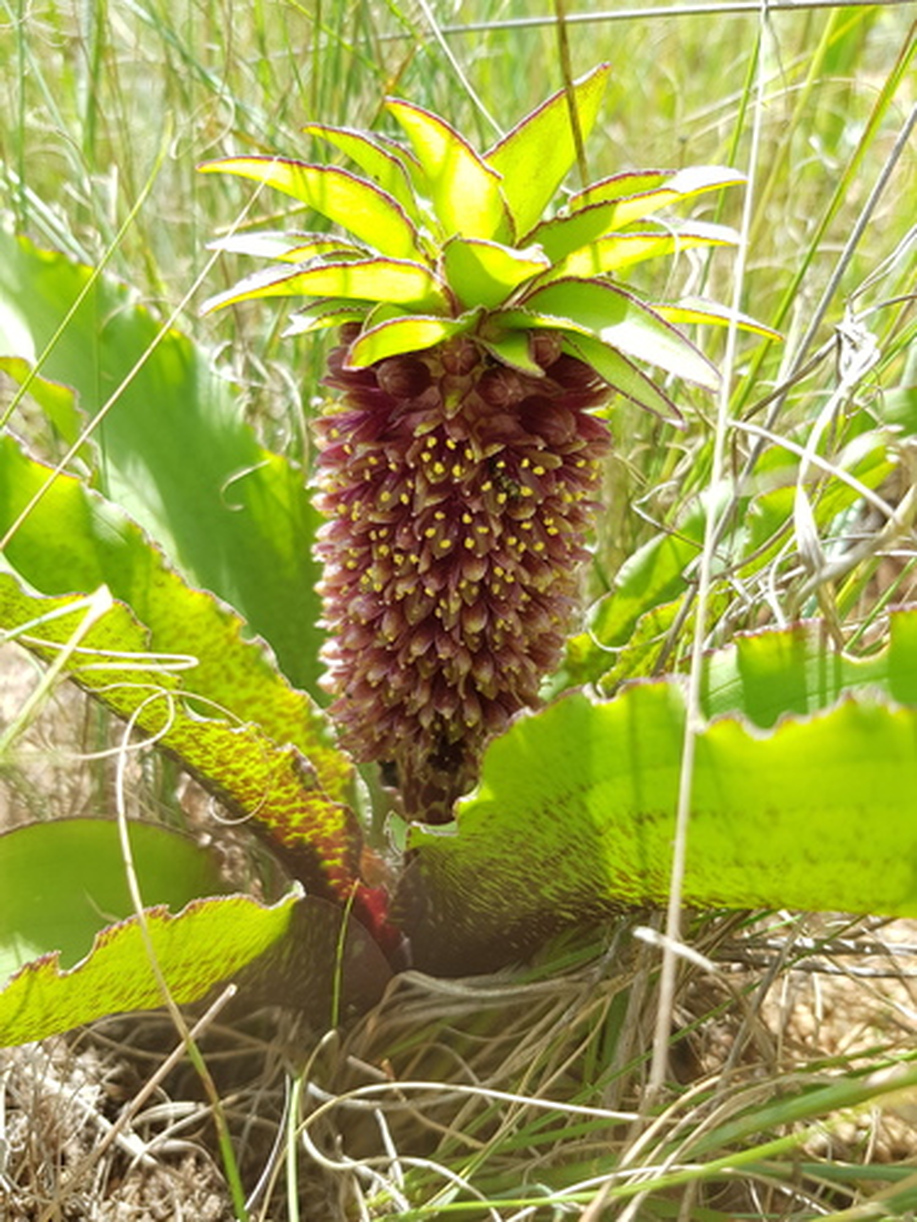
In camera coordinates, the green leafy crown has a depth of 316 mm.
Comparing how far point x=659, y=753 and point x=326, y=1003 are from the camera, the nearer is point x=659, y=753.
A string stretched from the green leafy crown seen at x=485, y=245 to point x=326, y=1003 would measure 170 mm.
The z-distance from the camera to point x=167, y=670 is 353 mm.
